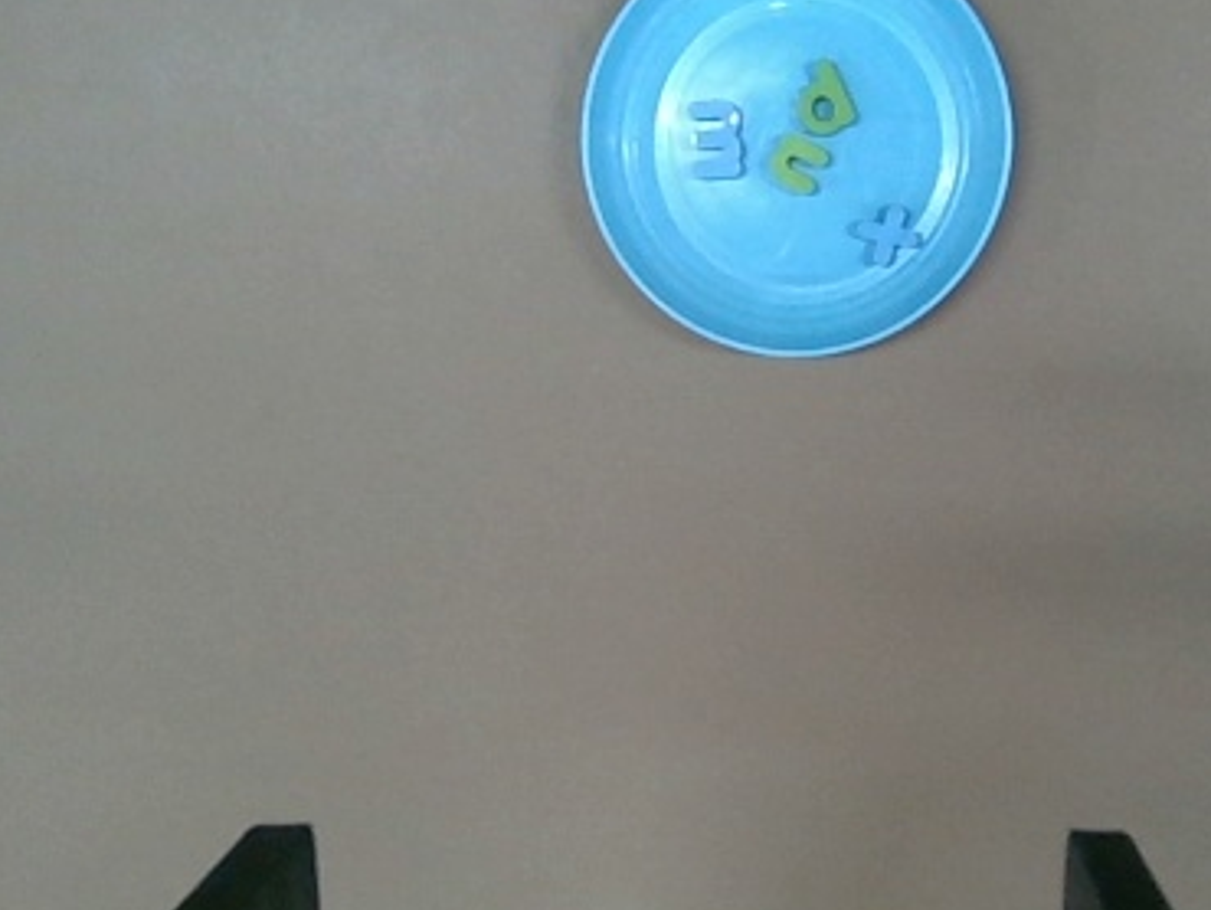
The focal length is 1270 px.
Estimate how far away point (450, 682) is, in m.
0.67
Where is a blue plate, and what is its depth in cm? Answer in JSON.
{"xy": [646, 250], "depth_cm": 60.6}
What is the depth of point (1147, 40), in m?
0.60
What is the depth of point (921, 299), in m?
0.60
